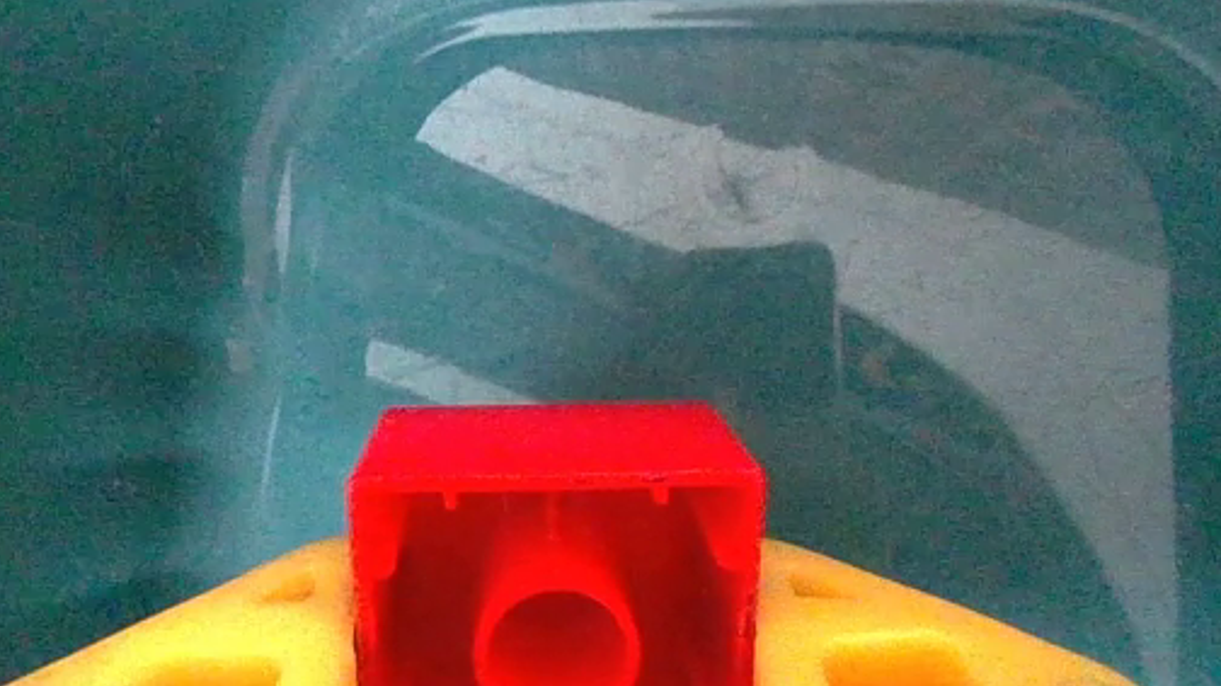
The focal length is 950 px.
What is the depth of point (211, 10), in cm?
11.0
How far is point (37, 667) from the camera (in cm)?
6.7
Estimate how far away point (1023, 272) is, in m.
0.112
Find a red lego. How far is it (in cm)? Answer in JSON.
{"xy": [558, 558], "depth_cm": 7.4}
